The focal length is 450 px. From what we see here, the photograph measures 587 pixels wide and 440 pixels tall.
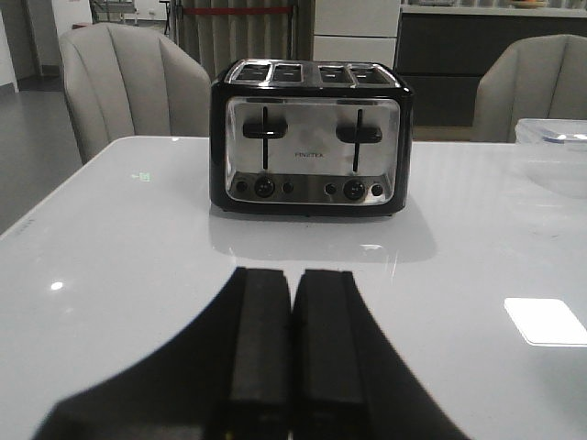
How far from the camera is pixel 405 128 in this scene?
549 mm

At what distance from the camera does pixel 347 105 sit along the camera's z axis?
0.538 m

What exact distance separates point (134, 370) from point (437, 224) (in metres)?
0.575

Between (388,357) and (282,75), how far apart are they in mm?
575

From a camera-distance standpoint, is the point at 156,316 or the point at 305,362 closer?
the point at 305,362

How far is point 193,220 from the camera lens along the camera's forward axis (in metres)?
0.598

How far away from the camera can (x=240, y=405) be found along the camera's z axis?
0.071m

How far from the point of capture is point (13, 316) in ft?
1.354

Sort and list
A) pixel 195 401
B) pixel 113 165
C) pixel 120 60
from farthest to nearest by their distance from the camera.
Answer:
pixel 120 60, pixel 113 165, pixel 195 401

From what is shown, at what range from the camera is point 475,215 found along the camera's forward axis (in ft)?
2.070

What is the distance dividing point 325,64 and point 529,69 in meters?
1.219

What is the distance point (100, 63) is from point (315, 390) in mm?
1539

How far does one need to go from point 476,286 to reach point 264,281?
42.4 centimetres

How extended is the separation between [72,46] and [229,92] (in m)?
1.034

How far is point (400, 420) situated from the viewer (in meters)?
0.068

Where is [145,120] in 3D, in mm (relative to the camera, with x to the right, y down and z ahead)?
(-519, -276, 1575)

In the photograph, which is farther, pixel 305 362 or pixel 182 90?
pixel 182 90

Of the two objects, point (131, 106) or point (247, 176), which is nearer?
point (247, 176)

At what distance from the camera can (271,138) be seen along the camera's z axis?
547mm

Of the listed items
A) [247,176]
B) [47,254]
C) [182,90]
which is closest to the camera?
[47,254]

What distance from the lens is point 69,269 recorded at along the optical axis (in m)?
0.483

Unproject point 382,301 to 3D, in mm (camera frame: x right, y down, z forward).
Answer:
(88, 100, 445)

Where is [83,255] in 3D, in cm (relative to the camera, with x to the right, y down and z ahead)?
(-23.7, 6.3, 51.1)
